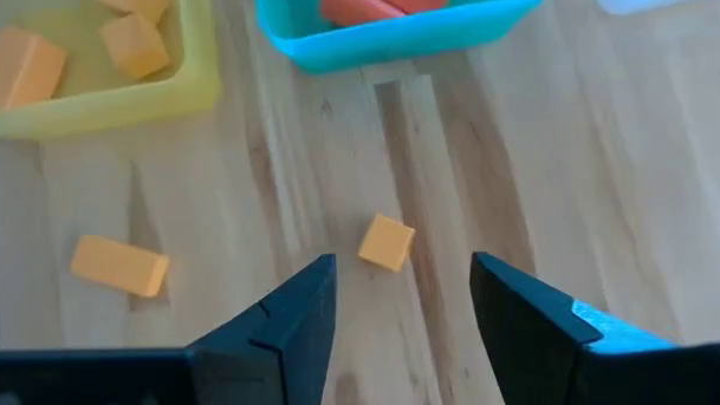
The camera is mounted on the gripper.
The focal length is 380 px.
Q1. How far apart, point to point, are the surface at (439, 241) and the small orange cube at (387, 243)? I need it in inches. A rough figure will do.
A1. Approximately 2 in

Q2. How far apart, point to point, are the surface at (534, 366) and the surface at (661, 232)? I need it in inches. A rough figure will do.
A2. Approximately 11 in

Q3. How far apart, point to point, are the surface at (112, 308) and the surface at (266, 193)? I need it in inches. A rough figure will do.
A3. Approximately 6 in

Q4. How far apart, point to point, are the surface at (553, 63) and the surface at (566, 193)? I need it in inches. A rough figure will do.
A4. Approximately 4 in

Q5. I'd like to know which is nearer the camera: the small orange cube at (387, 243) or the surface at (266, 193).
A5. The small orange cube at (387, 243)

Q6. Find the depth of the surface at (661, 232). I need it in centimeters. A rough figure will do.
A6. Approximately 27 cm

